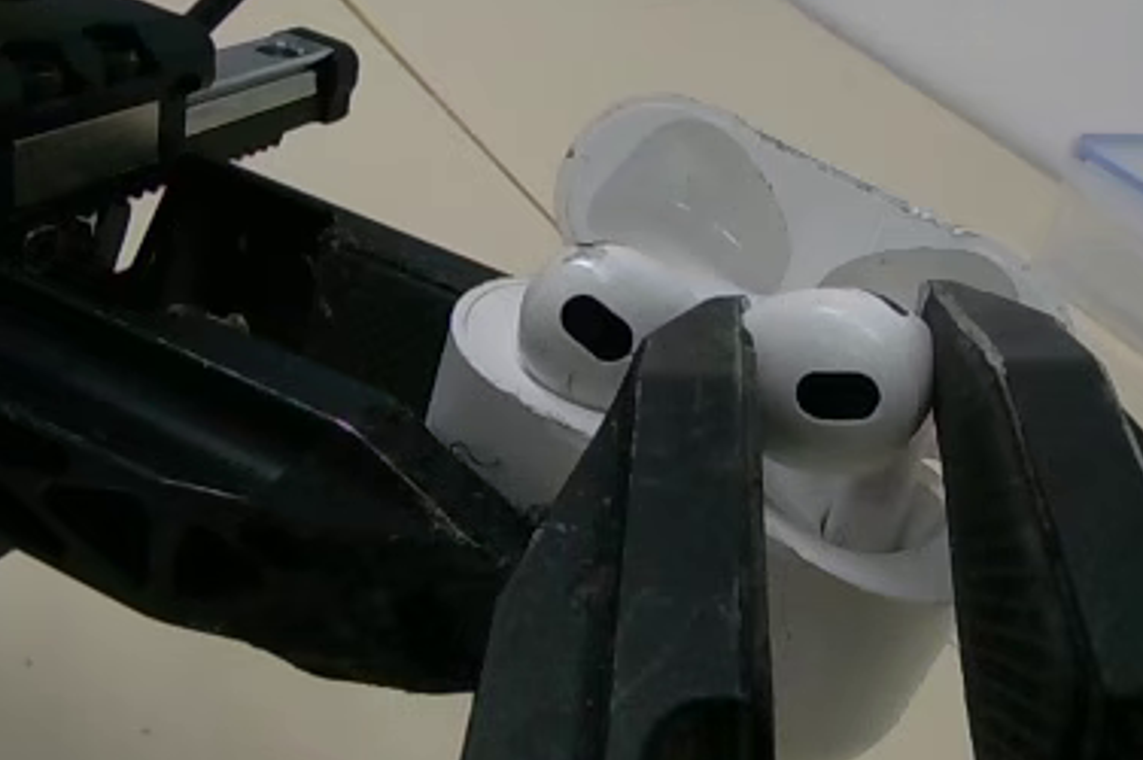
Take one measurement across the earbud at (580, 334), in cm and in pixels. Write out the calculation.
True size ≈ 1.5 cm
Edges: (533, 378), (658, 262)
Size in the image = √((658 - 533)² + (378 - 262)²) = 171 px
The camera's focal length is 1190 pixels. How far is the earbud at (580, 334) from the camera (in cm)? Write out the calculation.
Depth = focal length · true size / size in the image = 1190 · 1.5 / 171 = 10.4 cm
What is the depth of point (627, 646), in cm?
6.1
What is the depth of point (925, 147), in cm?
72.3
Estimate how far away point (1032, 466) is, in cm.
7.2
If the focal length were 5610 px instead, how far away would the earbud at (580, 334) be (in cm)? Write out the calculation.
Depth = focal length · true size / size in the image = 5610 · 1.5 / 171 = 49.2 cm
